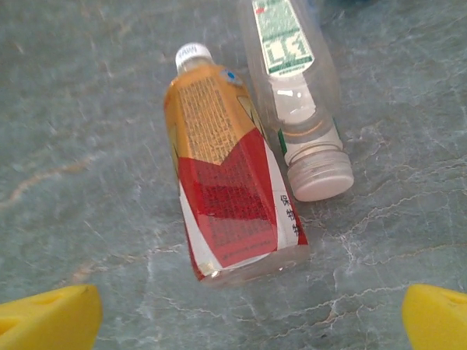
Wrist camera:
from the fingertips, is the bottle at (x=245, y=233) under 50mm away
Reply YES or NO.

NO

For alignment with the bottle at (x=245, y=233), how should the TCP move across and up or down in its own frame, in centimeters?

0.3cm to the left; 2.0cm down

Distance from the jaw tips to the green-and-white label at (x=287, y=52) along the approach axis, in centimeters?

about 15.1cm

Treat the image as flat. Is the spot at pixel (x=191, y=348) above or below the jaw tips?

below

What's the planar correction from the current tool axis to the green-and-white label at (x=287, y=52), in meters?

0.025m to the right; 0.063m up

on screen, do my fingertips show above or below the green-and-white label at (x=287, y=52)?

below

